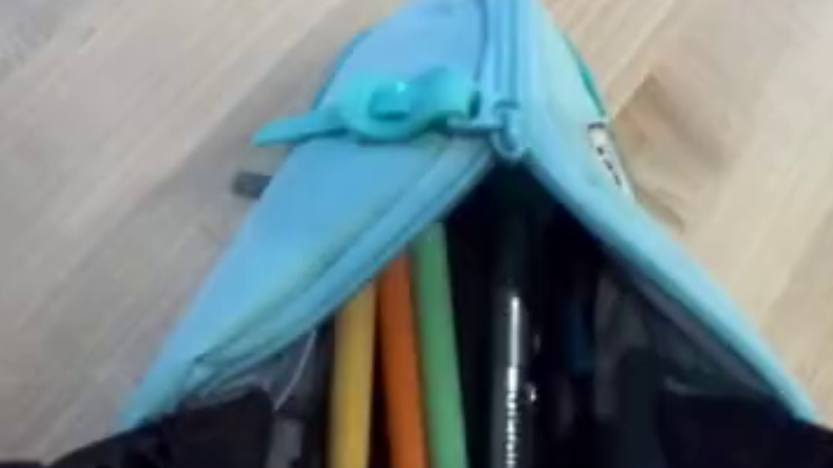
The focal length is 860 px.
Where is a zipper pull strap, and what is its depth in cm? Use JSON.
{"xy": [382, 108], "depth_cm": 19.7}
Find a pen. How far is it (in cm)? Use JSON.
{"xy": [349, 342], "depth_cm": 21.9}
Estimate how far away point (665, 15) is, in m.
0.310
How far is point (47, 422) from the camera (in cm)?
22.2
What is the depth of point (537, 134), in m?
0.199
